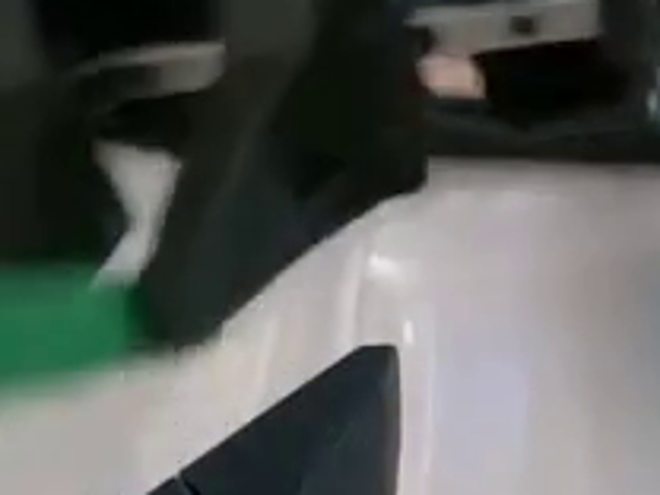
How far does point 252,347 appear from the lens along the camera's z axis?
0.484 m

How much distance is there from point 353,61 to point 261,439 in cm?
11.0

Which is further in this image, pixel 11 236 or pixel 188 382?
pixel 188 382

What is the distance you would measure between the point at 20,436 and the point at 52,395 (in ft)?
0.083

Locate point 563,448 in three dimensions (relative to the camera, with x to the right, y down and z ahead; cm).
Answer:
(9.6, 8.2, 41.5)

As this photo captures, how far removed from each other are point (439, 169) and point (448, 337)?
0.557 ft

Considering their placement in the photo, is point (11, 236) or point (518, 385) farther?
point (518, 385)

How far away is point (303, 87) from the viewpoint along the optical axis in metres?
0.173

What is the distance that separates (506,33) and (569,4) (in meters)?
0.014

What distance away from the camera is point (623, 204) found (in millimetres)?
580

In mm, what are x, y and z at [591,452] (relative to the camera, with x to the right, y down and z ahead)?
(107, 83, 412)

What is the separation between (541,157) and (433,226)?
0.105m

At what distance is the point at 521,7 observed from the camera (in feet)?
0.634

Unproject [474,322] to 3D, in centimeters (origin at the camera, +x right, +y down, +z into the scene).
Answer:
(7.0, 3.5, 49.1)

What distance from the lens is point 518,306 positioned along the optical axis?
502 mm

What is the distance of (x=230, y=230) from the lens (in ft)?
0.535

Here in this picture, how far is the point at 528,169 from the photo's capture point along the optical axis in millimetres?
622

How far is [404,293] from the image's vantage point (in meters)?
0.515

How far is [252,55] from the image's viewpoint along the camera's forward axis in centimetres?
17.0

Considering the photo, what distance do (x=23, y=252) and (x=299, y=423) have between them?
10.3 cm

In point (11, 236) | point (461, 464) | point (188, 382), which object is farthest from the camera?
point (188, 382)

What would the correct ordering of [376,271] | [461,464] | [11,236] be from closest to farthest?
[11,236], [461,464], [376,271]
